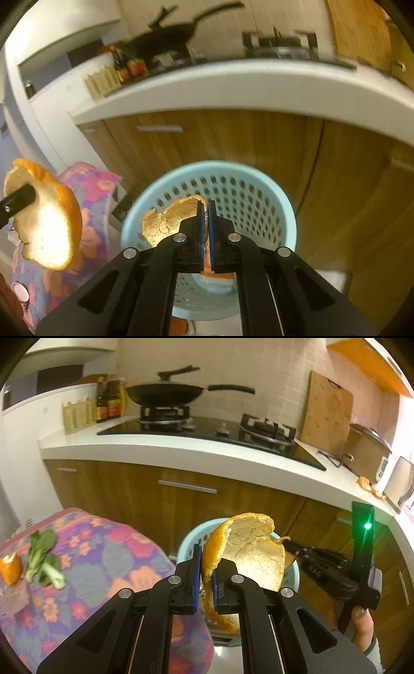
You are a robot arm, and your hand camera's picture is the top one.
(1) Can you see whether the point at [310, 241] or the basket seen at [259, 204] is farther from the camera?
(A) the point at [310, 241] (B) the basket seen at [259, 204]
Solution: (A)
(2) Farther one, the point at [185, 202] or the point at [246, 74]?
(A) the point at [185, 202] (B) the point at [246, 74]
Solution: (B)
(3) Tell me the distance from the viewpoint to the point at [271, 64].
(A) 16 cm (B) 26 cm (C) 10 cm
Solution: (A)
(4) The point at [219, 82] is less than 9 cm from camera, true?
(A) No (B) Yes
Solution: (A)
